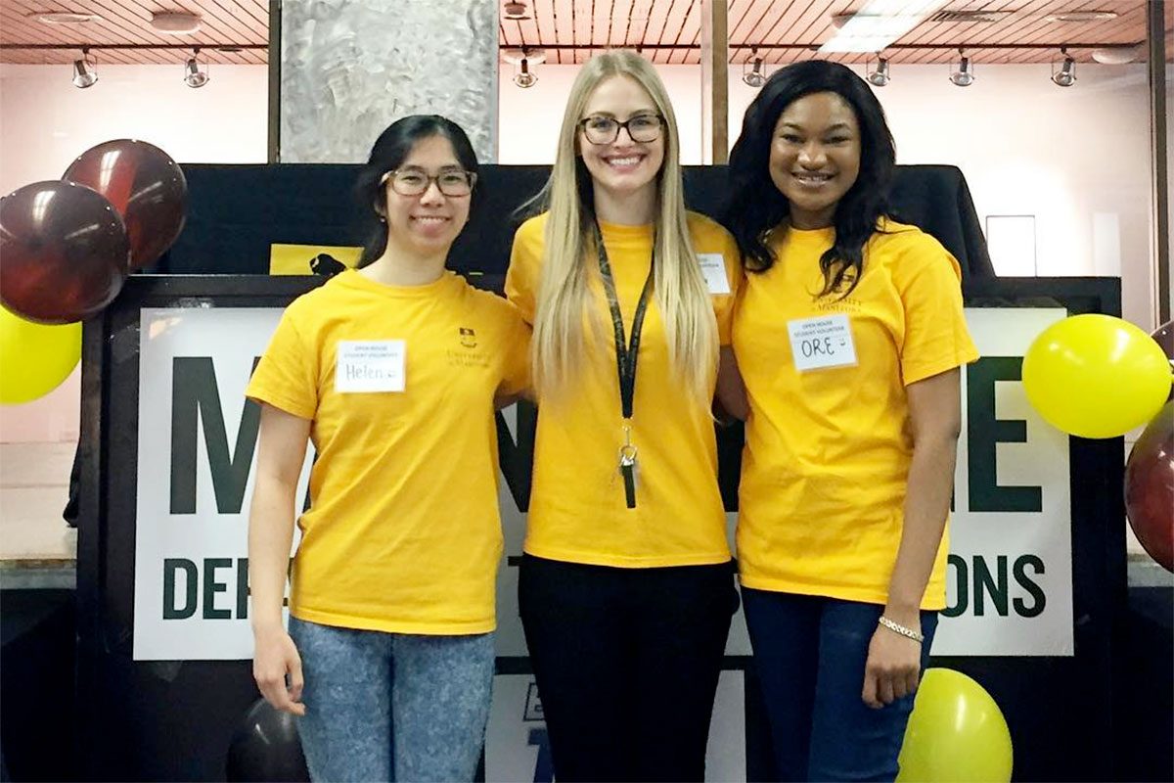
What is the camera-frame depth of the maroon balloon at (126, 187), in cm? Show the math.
Opposite edges: (91, 147), (168, 249)
Actual size parallel to the image plane ≈ 27.5 cm
Apparent size = √((168 - 91)² + (249 - 147)²) = 128 px
Focal length ≈ 930 px
Depth = focal length · actual size / apparent size = 930 · 27.5 / 128 = 199.8 cm
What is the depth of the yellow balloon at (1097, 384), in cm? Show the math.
Opposite edges: (1021, 376), (1173, 376)
Actual size parallel to the image plane ≈ 29.8 cm
Apparent size = 1173 - 1021 = 152 px
Depth = focal length · actual size / apparent size = 930 · 29.8 / 152 = 182.3 cm
